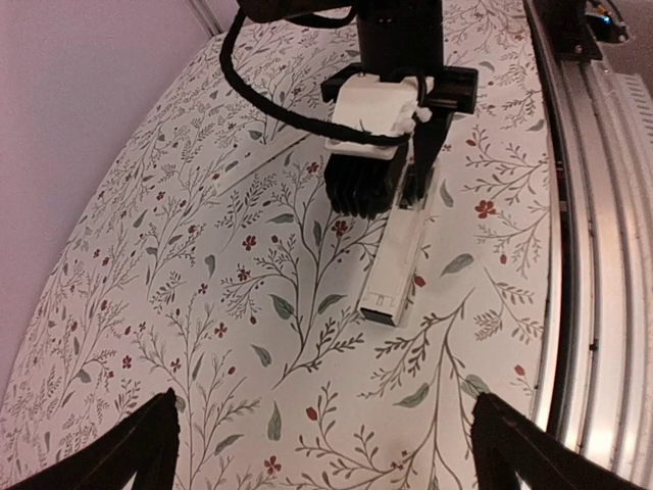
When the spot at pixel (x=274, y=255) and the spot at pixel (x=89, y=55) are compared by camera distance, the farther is the spot at pixel (x=89, y=55).
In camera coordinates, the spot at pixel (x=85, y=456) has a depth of 5.5 cm.
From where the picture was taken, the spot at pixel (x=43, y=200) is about 47.6 cm away.
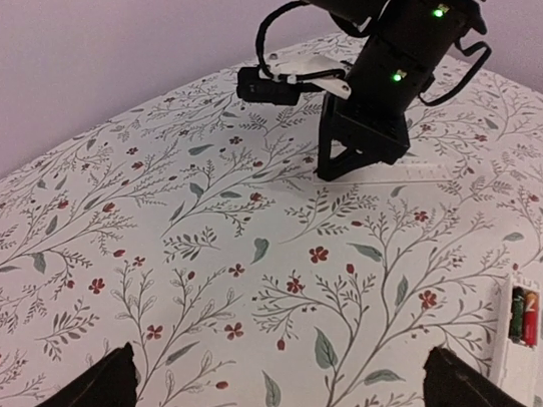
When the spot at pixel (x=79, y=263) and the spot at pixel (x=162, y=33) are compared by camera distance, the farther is the spot at pixel (x=162, y=33).
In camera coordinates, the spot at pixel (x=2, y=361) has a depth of 21.6 cm.
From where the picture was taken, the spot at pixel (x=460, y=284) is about 23.8 cm away.
